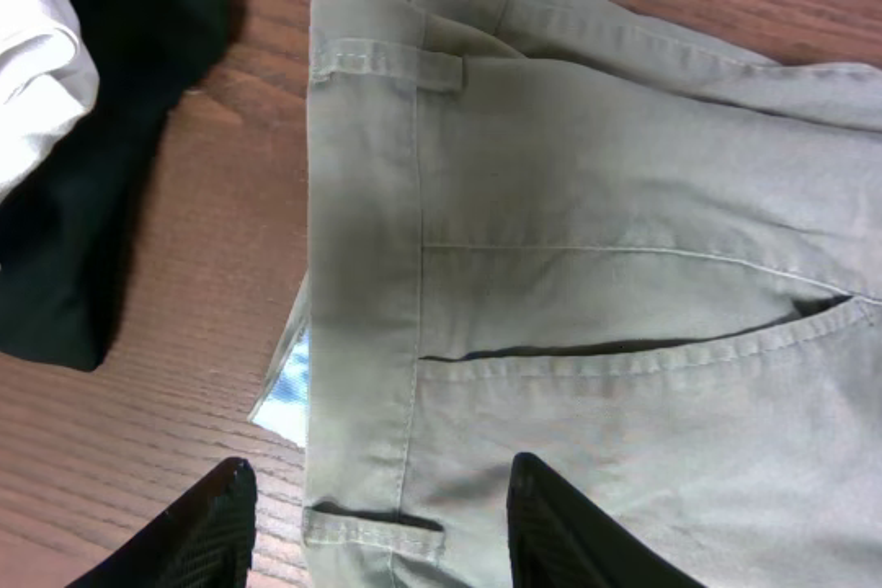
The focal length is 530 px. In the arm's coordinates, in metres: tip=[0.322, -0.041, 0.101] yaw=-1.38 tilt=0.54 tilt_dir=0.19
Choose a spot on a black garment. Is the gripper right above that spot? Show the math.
Black garment: pixel (40, 312)
Where the gripper would land: (364, 408)
Error right in the image ≈ -0.109 m
Error up in the image ≈ 0.033 m
Image right, in the arm's axes = (cos(yaw), sin(yaw)) = (cos(-1.38), sin(-1.38)) = (0.190, -0.982)
Image up, in the arm's axes = (-sin(yaw), cos(yaw)) = (0.982, 0.190)
Move = error right × image right + error up × image up = -0.109 × (0.190, -0.982) + 0.033 × (0.982, 0.190) = (0.012, 0.113) m
New position = tip + move = (0.322, -0.041) + (0.012, 0.113) = (0.334, 0.072) m
Length of the move = √(0.012² + 0.113²) = 0.114 m
Lined up (within 0.02 m)? 0.114 ≥ 0.02, so no
